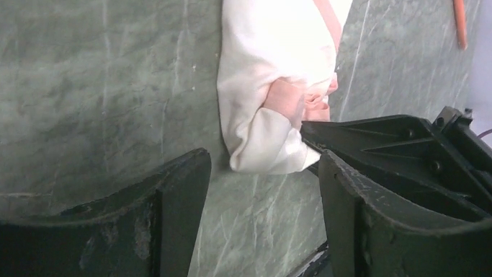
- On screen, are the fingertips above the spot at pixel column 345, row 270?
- yes
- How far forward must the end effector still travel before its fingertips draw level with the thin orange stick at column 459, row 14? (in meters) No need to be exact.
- 0.31 m
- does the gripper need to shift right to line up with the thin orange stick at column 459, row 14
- yes
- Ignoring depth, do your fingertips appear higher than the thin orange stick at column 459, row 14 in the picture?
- no
